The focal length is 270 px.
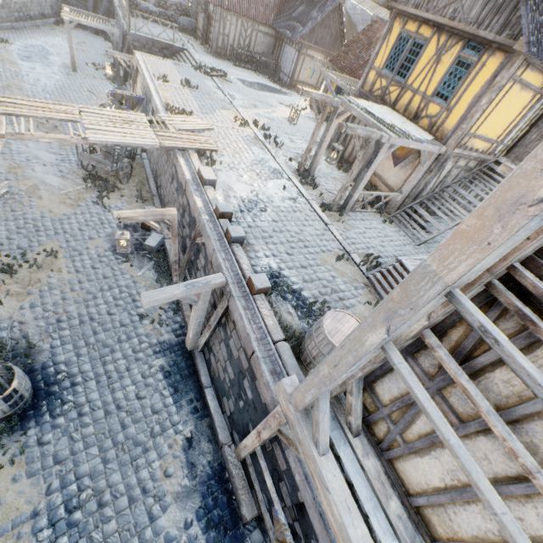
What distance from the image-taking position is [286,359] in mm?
5309

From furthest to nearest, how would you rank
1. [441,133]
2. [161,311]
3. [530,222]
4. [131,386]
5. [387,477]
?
[441,133] → [161,311] → [131,386] → [387,477] → [530,222]

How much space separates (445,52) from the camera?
9609mm

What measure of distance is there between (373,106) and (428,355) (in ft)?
34.6

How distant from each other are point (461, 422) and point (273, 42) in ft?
95.3

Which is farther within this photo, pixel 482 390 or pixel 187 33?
pixel 187 33

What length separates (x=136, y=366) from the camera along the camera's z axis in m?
7.59

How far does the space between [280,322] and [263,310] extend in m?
0.49

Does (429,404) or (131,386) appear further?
(131,386)

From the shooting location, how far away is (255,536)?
555 cm

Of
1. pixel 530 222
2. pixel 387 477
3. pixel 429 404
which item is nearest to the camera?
pixel 530 222

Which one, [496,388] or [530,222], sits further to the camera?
[496,388]

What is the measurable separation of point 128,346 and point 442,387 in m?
7.84

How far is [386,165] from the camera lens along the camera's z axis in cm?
1216

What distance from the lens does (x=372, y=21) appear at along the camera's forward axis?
17.4m

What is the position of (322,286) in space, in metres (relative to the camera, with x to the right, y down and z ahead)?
(1.38, 0.40, 7.31)

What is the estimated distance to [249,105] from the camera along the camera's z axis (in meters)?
15.9

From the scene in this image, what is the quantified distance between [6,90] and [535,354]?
77.6ft

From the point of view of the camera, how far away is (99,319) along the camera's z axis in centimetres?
816

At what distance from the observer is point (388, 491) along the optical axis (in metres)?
3.48

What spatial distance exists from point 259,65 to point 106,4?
17134 millimetres

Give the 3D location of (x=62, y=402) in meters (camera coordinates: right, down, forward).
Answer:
(-5.04, 3.16, 6.54)

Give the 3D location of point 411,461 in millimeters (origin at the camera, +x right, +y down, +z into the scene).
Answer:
(1747, 2384, 3398)
